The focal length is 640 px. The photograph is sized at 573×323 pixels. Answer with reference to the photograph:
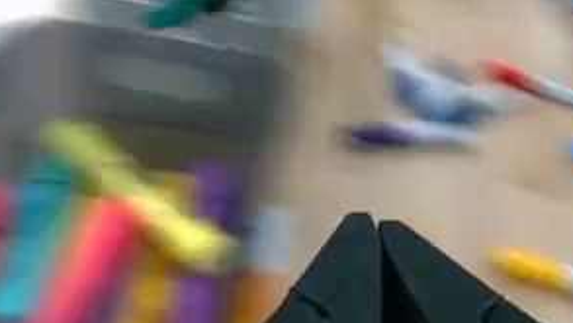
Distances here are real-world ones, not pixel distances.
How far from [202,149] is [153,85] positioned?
0.163 feet

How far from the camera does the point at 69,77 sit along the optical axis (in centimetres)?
36.1

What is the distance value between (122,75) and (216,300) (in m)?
0.166

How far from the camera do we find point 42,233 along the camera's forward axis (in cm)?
27.7

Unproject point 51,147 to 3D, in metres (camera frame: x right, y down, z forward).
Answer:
(-0.118, -0.007, 0.329)

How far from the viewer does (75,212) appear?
29.1cm

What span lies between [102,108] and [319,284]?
1.011 feet

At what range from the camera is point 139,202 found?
11.28 inches

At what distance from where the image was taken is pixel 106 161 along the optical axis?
31.0cm

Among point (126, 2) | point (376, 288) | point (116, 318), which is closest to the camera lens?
point (376, 288)

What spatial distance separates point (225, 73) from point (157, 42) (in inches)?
1.65

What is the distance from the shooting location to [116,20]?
0.357 metres

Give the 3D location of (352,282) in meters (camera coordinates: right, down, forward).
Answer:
(0.008, 0.015, 0.080)

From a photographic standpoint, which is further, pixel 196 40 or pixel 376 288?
pixel 196 40

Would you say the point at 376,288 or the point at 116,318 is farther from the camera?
the point at 116,318

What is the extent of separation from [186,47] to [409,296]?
300mm

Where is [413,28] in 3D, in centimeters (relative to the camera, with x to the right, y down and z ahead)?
(10.9, -11.4, 53.5)

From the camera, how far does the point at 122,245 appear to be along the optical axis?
0.272 metres

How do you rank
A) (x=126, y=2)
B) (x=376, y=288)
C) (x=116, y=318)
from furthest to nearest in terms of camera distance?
(x=126, y=2)
(x=116, y=318)
(x=376, y=288)

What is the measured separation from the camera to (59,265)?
26.0cm

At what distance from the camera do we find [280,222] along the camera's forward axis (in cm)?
31.4

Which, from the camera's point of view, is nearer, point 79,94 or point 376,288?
point 376,288

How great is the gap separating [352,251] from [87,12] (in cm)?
30.8
